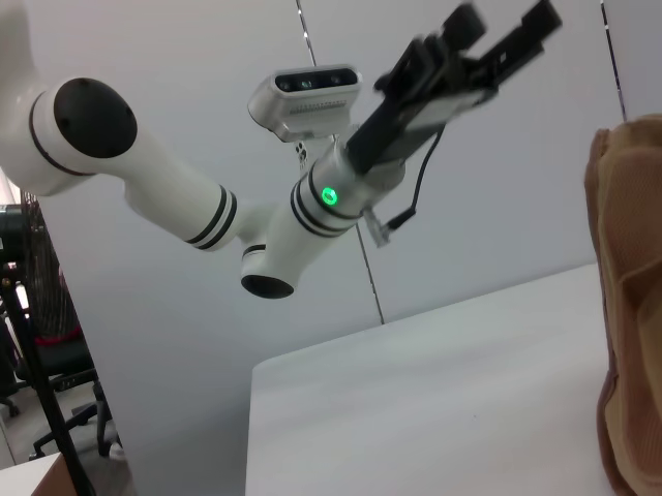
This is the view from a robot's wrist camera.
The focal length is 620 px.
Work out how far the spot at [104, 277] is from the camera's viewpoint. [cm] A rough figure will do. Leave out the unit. 83
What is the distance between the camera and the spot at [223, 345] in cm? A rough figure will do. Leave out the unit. 85
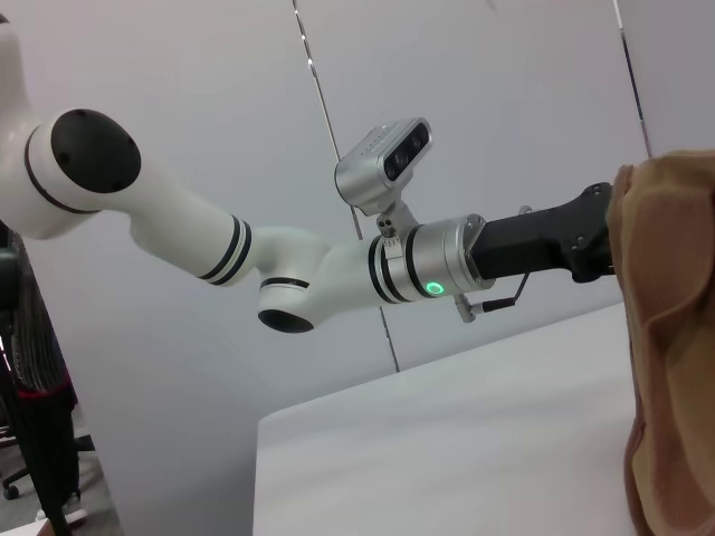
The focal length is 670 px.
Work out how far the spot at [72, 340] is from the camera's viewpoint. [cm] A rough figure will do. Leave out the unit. 83
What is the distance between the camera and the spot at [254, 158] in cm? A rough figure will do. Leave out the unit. 83
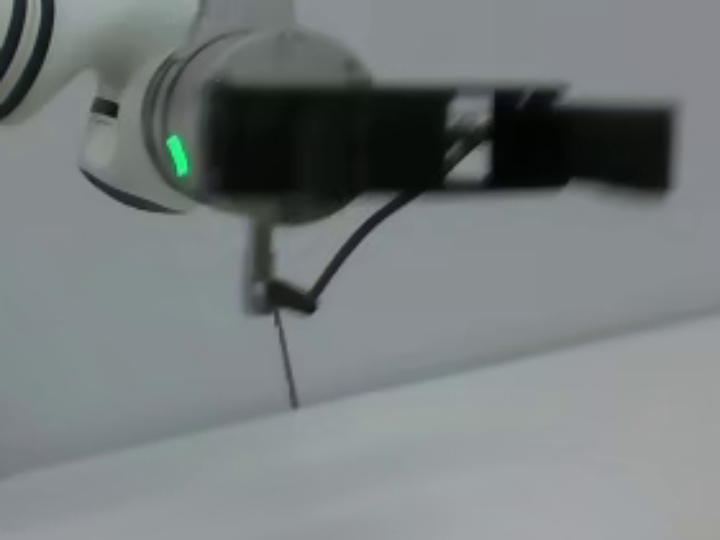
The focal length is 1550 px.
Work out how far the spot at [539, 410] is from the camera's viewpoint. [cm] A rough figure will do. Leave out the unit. 83
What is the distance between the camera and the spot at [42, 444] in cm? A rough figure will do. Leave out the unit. 88
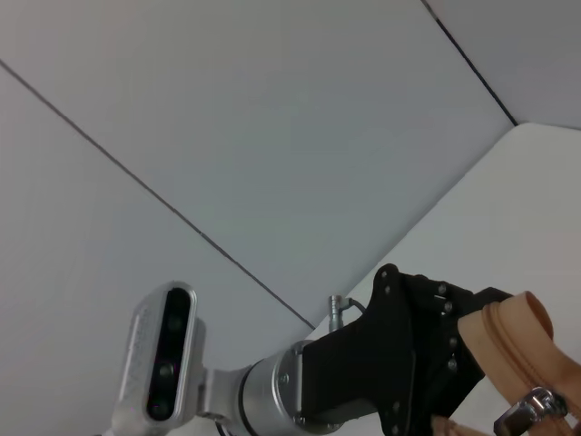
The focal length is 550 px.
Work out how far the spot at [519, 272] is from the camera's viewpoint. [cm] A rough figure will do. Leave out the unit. 57
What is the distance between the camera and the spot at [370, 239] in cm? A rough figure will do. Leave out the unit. 76
